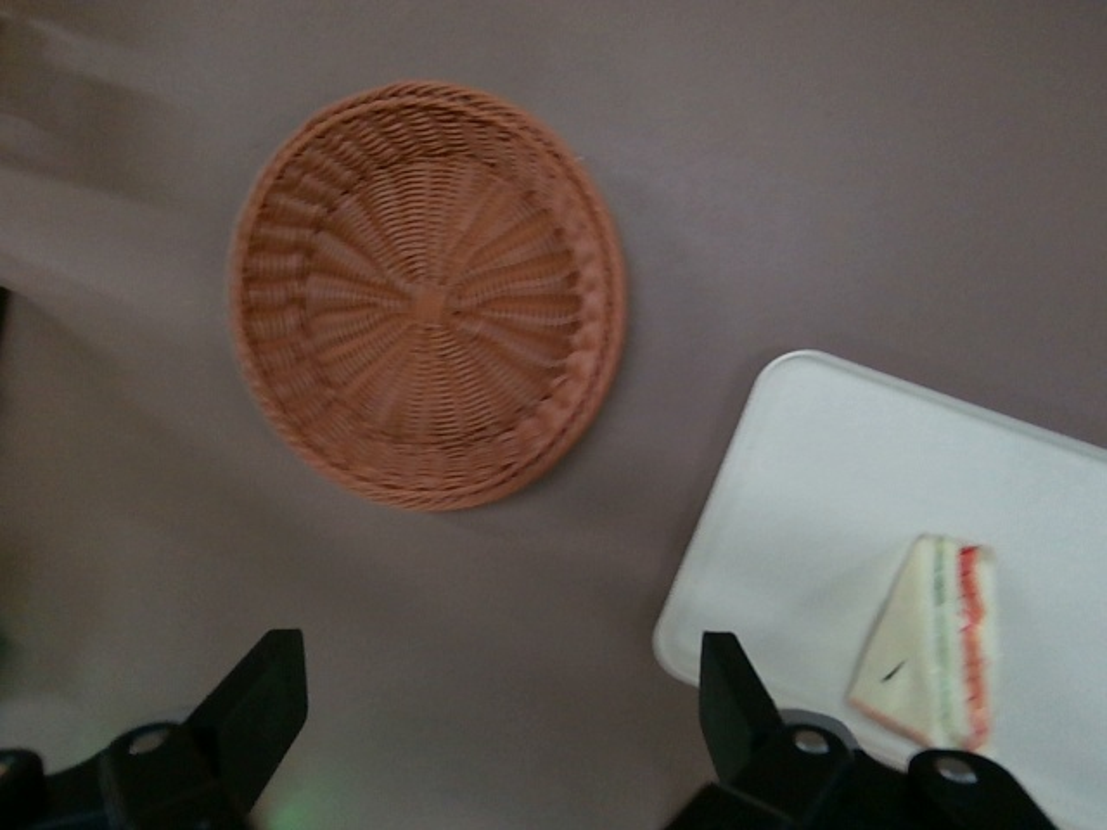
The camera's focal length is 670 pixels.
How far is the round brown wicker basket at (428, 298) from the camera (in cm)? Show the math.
True span ≈ 29.0 cm
Edge pixels: (428, 83), (428, 509)
Apparent span = 509 − 83 = 426 px
Distance = focal length × true span ÷ apparent span = 670 × 29.0 ÷ 426 = 45.6 cm
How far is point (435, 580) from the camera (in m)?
0.55
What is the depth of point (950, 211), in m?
0.45
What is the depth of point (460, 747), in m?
0.57
